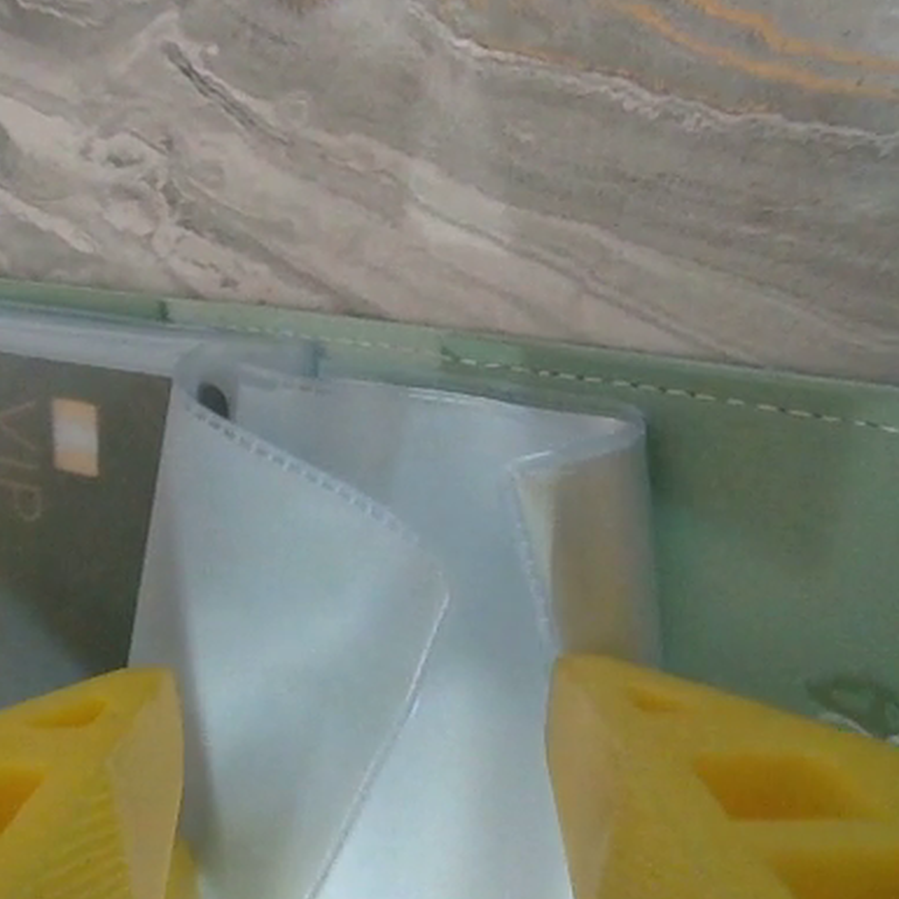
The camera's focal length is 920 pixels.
| the black VIP card near (59, 440) left-right relation to gripper | left |
| fingertip plane to the black VIP card near (59, 440) | 4.8 centimeters |
| the black VIP card near (59, 440) vertical alignment error from the tool axis, hand camera | 0.3 centimeters up |
